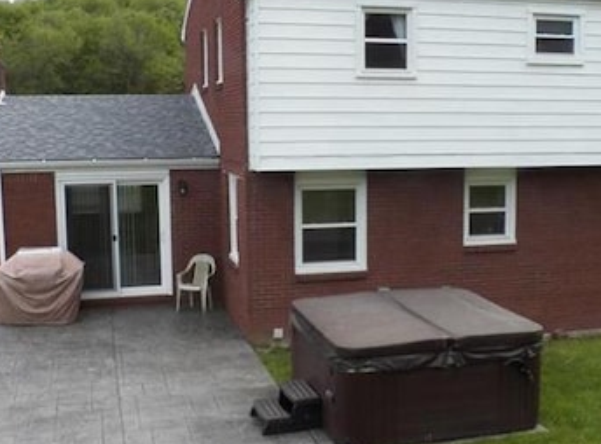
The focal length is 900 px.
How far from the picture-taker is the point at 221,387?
1105cm

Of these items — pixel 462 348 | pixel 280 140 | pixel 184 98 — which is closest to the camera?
pixel 462 348

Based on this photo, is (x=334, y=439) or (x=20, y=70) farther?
(x=20, y=70)

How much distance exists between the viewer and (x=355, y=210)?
13603 millimetres

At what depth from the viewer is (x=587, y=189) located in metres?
14.4

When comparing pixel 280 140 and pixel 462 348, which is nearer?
pixel 462 348

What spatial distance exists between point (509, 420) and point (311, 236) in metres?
5.02

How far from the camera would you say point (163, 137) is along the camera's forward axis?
16263 millimetres

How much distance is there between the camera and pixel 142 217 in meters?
15.8

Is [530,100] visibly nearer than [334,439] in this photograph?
No

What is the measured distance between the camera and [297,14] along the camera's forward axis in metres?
12.4

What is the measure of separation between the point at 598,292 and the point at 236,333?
5.93 m

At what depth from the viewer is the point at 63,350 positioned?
42.4 feet

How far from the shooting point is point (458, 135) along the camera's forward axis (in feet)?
43.3

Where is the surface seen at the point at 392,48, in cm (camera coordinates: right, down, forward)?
(132, -249, 1290)

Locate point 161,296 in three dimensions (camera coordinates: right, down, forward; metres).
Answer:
(-2.43, 1.30, 16.01)

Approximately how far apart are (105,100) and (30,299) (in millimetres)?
5107

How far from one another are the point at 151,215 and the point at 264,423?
717 centimetres

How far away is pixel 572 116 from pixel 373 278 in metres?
3.95

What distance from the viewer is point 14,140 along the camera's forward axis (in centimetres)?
1578

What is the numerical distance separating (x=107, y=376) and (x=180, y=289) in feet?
13.2

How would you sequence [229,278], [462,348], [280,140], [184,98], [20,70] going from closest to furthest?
[462,348] < [280,140] < [229,278] < [184,98] < [20,70]

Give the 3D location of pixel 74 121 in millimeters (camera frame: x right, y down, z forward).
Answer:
(-4129, -1837, 16833)
